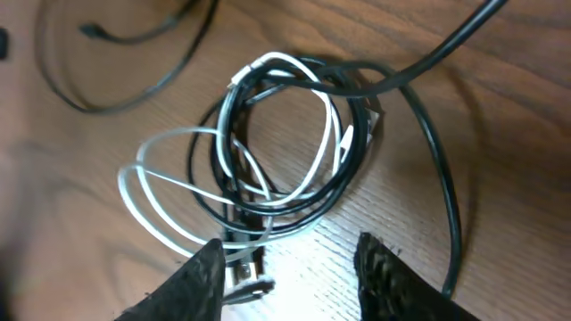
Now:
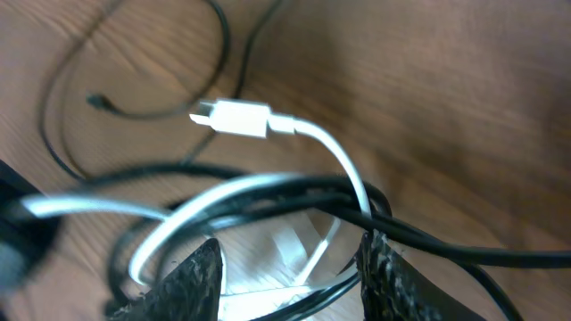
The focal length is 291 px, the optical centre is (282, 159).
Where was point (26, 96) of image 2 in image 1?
[26, 38]
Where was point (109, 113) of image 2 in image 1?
[103, 41]
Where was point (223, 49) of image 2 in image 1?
out of view
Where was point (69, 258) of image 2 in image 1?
[88, 193]
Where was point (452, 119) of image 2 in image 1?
out of view
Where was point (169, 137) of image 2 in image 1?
[163, 58]
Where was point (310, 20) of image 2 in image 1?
out of view
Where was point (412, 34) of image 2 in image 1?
out of view
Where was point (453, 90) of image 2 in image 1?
out of view
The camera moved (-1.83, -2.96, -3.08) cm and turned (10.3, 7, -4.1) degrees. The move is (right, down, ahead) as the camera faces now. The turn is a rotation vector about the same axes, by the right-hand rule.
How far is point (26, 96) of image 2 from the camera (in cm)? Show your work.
In image 1: (26, 38)
Lens distortion: small
With the camera's turn undone = (26, 38) rotated by (-10.3, -7, 4.1) degrees = (-16, 65)
Shift in x = -16 − 26 = -42 px
Pixels from centre = -16 − 282 = -298 px
Depth = (focal length × move right − pixels from centre × move ahead) ÷ shift = (291 × (-1.83) − (-298) × (-3.08)) ÷ (-42) = (-532.53 − 917.84) ÷ (-42) = -1450.37 ÷ (-42) = 34.5 cm
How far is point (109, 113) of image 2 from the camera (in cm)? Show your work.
In image 1: (103, 41)
Lens distortion: small
With the camera's turn undone = (103, 41) rotated by (-10.3, -7, 4.1) degrees = (71, 78)
Shift in x = 71 − 109 = -38 px
Pixels from centre = 71 − 282 = -211 px
Depth = (focal length × move right − pixels from centre × move ahead) ÷ shift = (291 × (-1.83) − (-211) × (-3.08)) ÷ (-38) = (-532.53 − 649.88) ÷ (-38) = -1182.41 ÷ (-38) = 31.1 cm
